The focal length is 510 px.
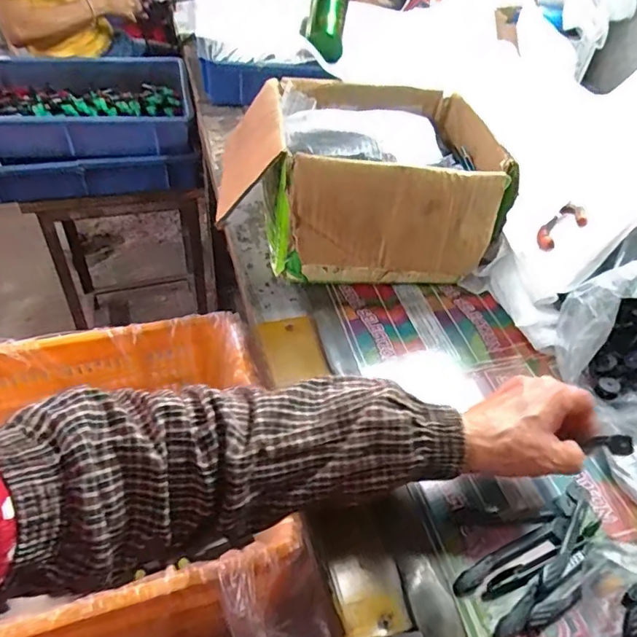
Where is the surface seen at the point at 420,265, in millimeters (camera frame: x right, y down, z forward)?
(103, -53, 509)

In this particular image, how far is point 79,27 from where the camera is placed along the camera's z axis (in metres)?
1.31

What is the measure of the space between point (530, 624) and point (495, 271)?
1.143 feet

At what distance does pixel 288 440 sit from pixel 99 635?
0.36 meters

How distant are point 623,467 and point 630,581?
9.1cm

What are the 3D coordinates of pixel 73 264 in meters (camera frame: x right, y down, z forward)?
(-0.790, -0.175, 1.635)

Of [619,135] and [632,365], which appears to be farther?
[619,135]

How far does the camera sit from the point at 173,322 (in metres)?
0.70

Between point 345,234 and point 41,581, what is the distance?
0.35 meters

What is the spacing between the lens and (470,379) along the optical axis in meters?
0.48

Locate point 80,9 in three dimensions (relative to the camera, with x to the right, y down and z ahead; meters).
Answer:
(-0.597, -0.777, 1.271)

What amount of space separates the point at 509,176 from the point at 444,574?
1.191ft

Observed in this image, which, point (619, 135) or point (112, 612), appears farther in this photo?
point (619, 135)

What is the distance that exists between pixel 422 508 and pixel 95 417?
245mm

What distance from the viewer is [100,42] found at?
4.471ft

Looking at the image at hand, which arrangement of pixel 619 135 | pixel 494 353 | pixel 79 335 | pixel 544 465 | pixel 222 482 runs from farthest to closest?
pixel 619 135 > pixel 79 335 > pixel 494 353 > pixel 544 465 > pixel 222 482

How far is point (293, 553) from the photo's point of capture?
1.607 feet

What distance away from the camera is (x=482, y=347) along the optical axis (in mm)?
514

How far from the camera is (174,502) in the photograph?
0.31 meters

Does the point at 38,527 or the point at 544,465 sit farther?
the point at 544,465

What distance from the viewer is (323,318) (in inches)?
20.45

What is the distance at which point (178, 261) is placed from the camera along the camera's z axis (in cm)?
163.4

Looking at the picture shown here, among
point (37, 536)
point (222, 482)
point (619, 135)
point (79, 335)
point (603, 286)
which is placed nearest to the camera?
point (37, 536)
